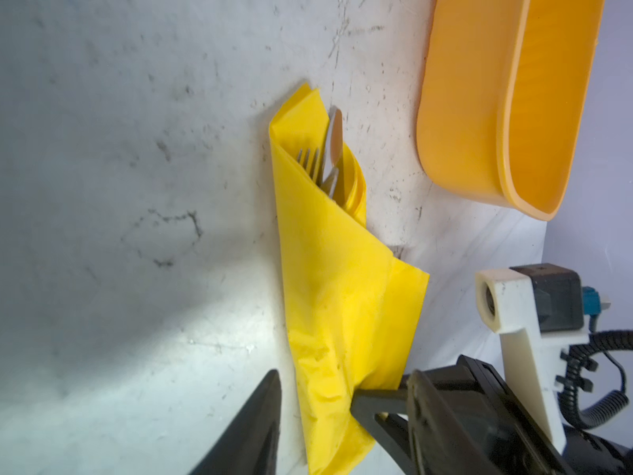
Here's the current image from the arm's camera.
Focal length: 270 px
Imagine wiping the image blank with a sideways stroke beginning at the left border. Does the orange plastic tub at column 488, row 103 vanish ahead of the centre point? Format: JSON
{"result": "no"}
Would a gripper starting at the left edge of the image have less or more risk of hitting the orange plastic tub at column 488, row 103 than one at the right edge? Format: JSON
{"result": "less"}
